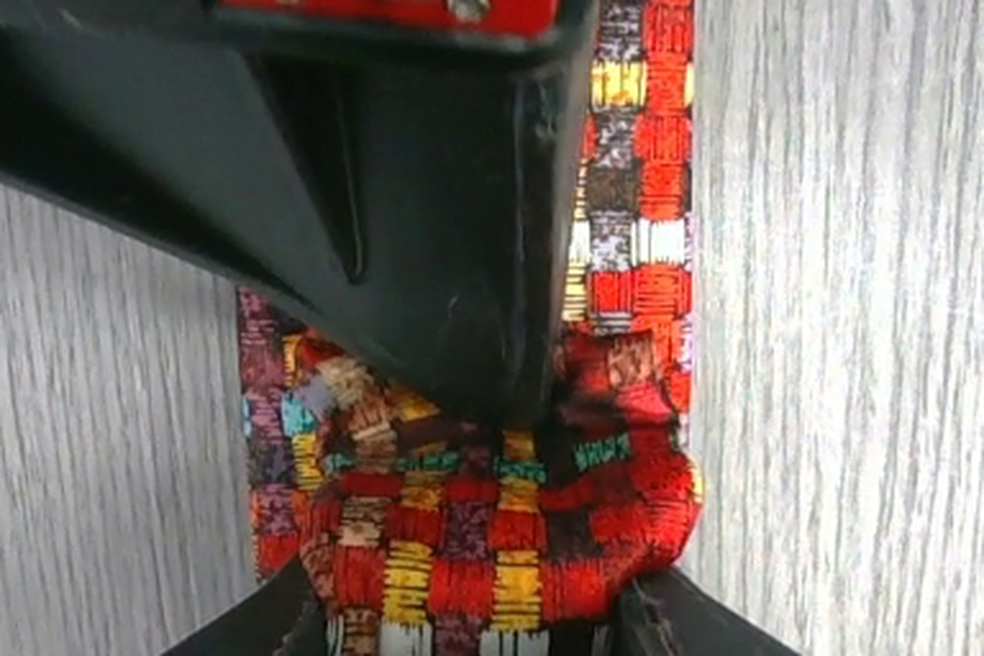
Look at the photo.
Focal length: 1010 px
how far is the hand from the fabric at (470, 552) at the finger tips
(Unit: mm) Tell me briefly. The fabric at (470, 552) is located 40 mm from the end effector's fingertips.
